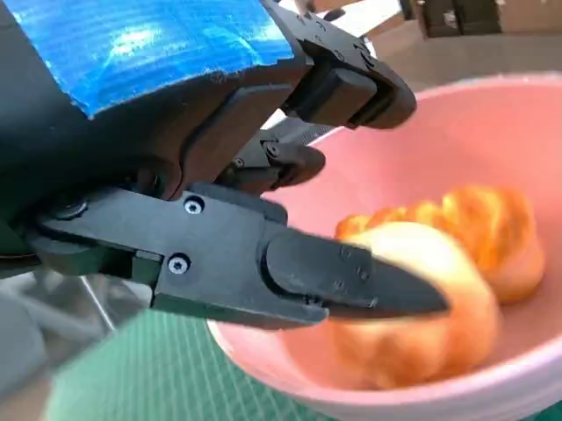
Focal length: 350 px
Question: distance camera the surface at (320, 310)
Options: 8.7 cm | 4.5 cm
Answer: 8.7 cm

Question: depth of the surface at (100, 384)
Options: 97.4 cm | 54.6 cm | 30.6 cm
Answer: 30.6 cm

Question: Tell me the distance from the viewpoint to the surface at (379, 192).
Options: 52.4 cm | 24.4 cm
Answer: 24.4 cm

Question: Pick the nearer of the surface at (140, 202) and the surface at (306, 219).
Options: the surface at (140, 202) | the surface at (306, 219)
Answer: the surface at (140, 202)

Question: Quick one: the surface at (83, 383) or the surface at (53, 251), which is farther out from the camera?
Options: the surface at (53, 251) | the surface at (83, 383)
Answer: the surface at (83, 383)

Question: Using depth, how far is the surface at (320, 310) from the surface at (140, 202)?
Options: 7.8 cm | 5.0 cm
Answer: 5.0 cm

